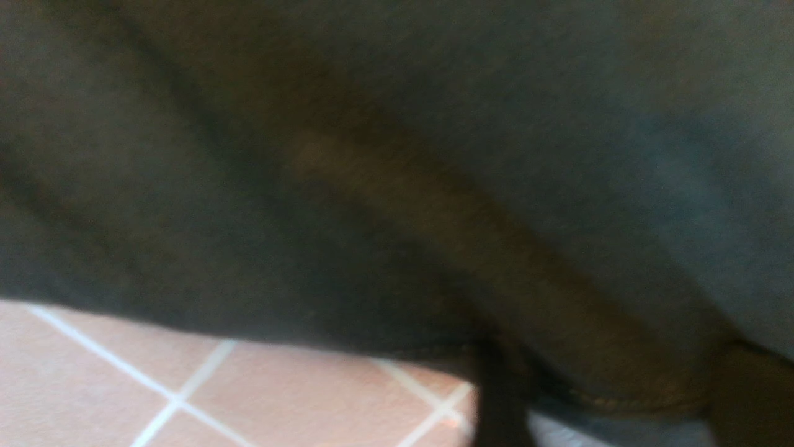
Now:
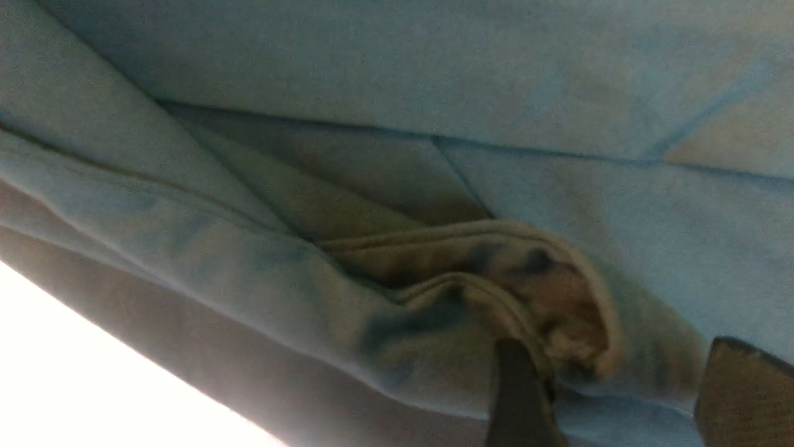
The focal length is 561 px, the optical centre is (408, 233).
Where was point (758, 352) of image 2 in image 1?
on the gripper
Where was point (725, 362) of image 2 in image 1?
on the gripper
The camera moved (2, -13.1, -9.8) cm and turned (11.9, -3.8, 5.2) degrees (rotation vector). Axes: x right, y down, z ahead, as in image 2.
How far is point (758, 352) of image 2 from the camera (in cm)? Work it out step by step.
In image 1: it moves with the camera, so can't triangulate
Estimated depth ≈ 10.1 cm
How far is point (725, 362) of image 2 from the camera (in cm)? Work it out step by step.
In image 1: it moves with the camera, so can't triangulate
Estimated depth ≈ 10.0 cm
